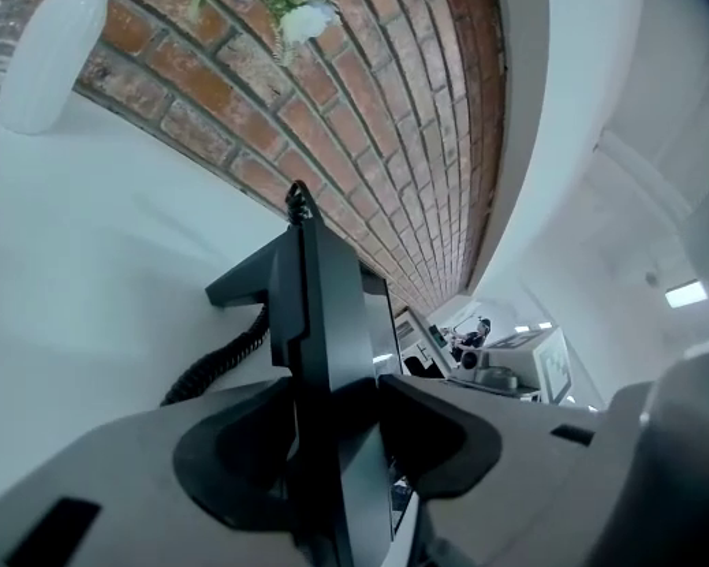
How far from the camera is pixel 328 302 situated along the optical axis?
9.6cm

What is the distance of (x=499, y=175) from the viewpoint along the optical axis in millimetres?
705

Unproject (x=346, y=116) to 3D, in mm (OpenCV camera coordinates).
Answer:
(-9, -296, 306)

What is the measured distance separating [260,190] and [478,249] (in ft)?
5.349

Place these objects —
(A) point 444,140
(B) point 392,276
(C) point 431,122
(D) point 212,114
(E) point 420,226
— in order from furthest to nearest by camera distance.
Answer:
1. (B) point 392,276
2. (E) point 420,226
3. (A) point 444,140
4. (C) point 431,122
5. (D) point 212,114

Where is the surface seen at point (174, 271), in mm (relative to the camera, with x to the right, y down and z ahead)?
(-134, -9, 122)

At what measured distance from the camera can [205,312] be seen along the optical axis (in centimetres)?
13.0

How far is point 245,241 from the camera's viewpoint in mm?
239

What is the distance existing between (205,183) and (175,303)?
0.216m

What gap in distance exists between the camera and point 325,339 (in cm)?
9.0

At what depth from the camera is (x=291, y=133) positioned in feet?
0.930

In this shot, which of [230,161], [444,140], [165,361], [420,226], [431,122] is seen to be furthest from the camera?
[420,226]

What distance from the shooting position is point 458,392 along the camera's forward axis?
8.4cm

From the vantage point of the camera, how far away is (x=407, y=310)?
1.638m

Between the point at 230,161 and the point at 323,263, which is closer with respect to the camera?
the point at 323,263

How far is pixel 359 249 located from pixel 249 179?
41.3 centimetres

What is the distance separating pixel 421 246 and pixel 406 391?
34.67 inches

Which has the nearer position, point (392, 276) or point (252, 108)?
point (252, 108)

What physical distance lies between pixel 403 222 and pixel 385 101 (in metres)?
0.395

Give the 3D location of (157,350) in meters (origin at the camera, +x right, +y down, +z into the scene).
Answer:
(-0.108, 0.039, 0.083)

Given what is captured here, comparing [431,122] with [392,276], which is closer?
[431,122]

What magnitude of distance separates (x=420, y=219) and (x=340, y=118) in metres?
0.486

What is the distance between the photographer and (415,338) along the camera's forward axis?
163.1 centimetres
